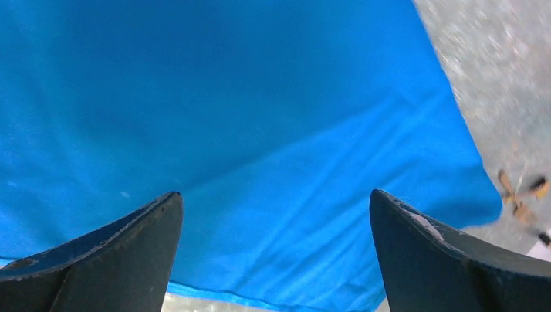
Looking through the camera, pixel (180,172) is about 7 inches away.
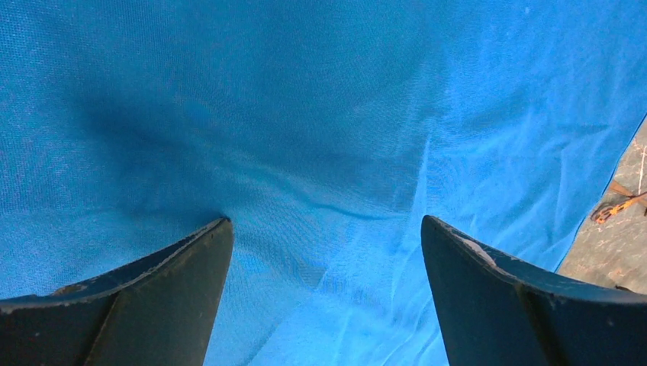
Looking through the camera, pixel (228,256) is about 6 inches away.
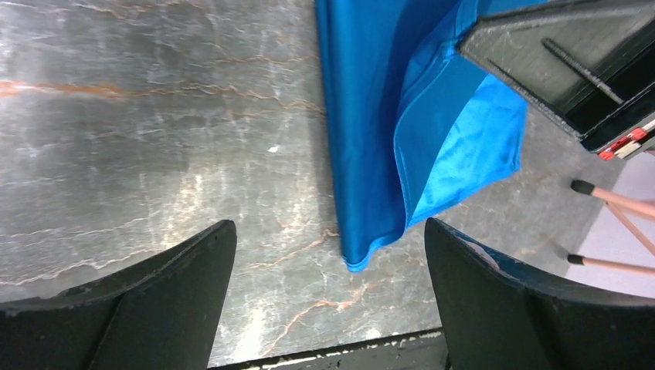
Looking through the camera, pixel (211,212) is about 7 inches away.
